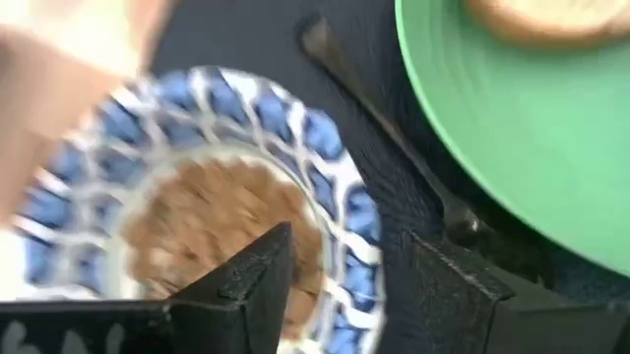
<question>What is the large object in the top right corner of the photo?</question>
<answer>A green plate or bowl</answer>
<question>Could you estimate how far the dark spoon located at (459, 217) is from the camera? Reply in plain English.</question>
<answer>Approximately 15.3 centimetres.</answer>
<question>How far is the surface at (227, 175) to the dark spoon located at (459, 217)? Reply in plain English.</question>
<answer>Around 11.9 centimetres.</answer>
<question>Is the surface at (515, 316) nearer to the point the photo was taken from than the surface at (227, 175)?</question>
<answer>Yes</answer>
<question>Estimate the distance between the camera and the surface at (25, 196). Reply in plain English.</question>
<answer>It's about 21.8 centimetres away.</answer>
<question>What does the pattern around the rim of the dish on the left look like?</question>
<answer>It has blue patches separated by a net of white lines.</answer>
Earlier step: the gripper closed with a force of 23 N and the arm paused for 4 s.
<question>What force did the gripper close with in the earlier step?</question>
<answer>The gripper closed with a force of 23 N.</answer>
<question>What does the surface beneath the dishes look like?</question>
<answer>It is a dark, nearly black surface.</answer>
